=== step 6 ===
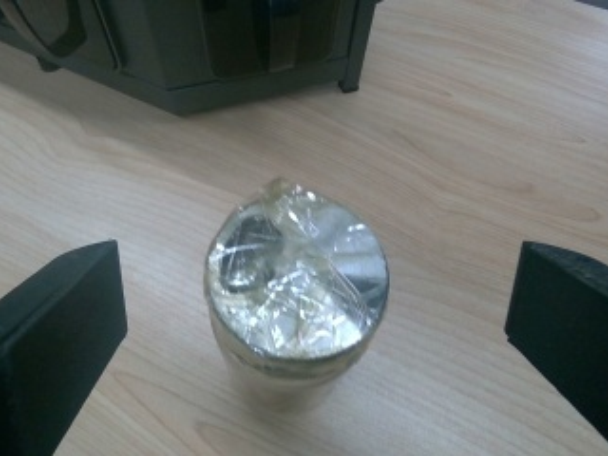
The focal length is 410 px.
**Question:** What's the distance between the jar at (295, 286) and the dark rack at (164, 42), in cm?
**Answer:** 17.6

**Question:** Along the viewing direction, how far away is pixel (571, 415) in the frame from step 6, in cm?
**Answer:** 19.7

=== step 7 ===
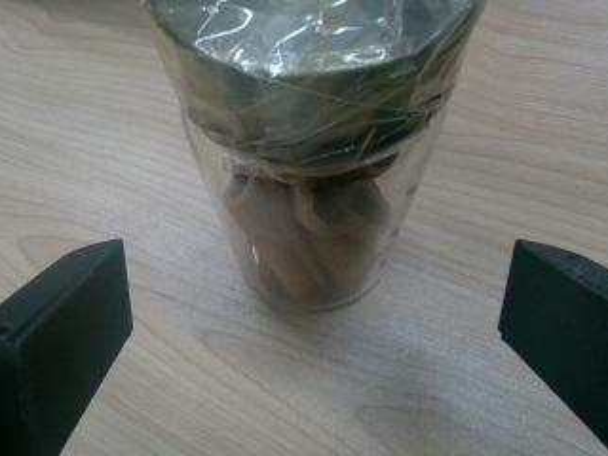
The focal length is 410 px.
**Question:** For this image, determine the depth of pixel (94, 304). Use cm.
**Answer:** 7.4

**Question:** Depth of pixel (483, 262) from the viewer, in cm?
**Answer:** 14.5

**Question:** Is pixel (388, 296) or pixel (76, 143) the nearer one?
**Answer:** pixel (388, 296)

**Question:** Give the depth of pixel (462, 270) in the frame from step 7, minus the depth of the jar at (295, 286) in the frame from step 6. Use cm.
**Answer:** 3.5

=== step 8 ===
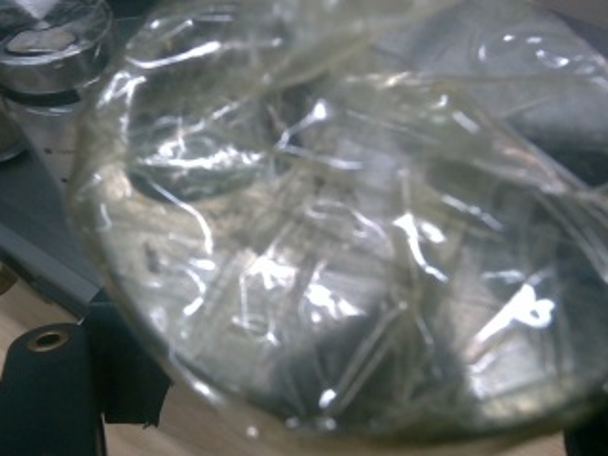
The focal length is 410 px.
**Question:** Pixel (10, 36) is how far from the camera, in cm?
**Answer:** 15.2

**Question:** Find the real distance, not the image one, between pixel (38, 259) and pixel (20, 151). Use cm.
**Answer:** 8.9

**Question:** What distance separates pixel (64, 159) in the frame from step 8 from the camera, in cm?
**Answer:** 17.6

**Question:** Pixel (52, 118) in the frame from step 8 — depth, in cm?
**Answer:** 16.1

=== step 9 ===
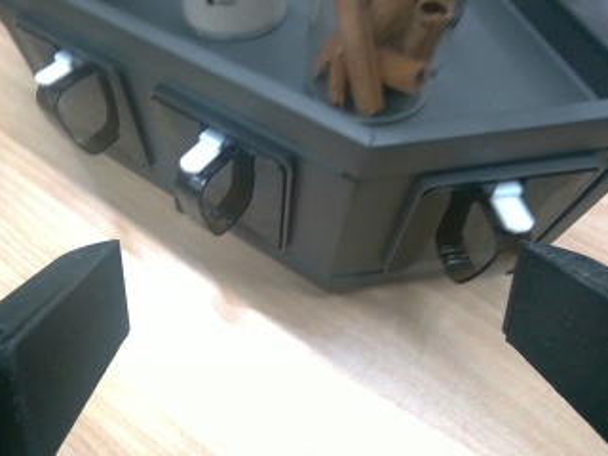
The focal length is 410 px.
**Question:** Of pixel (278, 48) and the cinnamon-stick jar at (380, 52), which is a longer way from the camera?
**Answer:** pixel (278, 48)

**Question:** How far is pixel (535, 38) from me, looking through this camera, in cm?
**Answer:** 21.7

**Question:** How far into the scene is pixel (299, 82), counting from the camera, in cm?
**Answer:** 18.9

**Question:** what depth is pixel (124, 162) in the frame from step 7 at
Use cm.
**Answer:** 16.8

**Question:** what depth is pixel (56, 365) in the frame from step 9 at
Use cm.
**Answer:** 6.5

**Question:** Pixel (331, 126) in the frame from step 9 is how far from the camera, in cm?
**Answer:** 14.8

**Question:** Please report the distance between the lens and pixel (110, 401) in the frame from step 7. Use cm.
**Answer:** 12.5

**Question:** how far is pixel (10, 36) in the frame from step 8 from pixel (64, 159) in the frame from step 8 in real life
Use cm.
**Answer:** 5.0

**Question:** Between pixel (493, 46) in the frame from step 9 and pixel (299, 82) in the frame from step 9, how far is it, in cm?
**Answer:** 10.2

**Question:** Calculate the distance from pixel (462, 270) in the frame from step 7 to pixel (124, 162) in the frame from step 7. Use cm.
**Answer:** 13.7

